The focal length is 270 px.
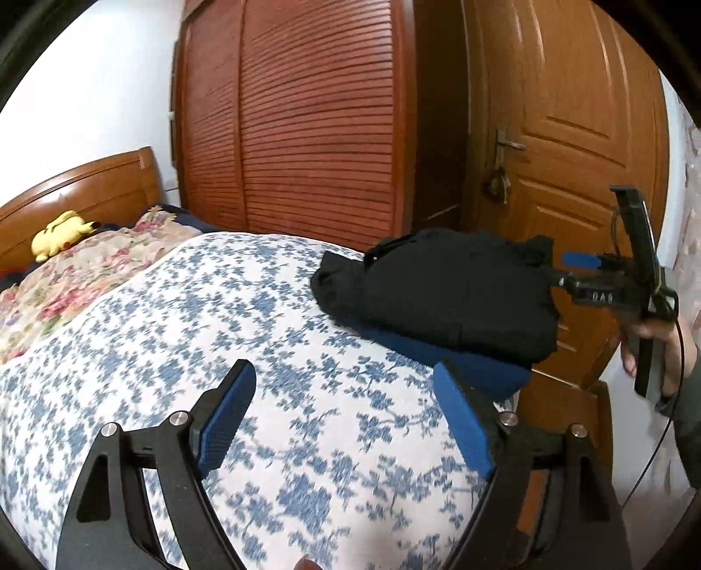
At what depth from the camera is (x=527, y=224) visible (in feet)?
2.505

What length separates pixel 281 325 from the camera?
0.450 meters

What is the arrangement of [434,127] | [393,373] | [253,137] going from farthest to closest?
[253,137] → [434,127] → [393,373]

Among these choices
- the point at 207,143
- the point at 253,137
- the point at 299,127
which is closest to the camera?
the point at 299,127

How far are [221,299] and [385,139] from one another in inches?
19.39

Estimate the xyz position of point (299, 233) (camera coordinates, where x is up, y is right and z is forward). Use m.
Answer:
(0.185, -0.142, 0.835)

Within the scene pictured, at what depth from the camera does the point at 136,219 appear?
1.244 metres

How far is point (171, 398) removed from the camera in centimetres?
31.6

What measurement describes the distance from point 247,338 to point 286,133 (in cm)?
60.4

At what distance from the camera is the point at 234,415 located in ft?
0.286

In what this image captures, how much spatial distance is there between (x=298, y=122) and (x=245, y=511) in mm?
833

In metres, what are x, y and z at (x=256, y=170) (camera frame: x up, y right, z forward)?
(0.421, -0.302, 0.829)

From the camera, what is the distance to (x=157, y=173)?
1.379 m

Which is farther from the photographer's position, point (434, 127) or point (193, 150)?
point (193, 150)

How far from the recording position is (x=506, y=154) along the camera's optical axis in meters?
0.708

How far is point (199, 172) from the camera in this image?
1.106m

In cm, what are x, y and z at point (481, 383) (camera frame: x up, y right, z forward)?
(-10.9, 16.4, 27.8)

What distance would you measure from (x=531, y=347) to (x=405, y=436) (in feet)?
0.546

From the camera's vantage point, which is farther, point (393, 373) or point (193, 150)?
point (193, 150)

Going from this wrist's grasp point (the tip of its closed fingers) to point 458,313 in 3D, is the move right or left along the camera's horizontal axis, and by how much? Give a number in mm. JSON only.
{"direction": "right", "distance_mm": 131}

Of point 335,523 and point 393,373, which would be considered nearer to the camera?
point 335,523

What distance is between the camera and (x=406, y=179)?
0.538 metres

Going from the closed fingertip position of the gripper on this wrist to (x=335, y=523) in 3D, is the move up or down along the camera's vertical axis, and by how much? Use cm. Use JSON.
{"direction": "down", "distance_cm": 18.3}

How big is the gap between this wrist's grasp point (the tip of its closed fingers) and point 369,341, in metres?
0.262

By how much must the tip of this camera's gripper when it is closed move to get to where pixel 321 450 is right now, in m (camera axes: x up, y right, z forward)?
(-0.138, -0.024, 0.129)

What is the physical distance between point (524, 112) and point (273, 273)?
939 millimetres

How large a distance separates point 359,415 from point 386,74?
2.092 feet
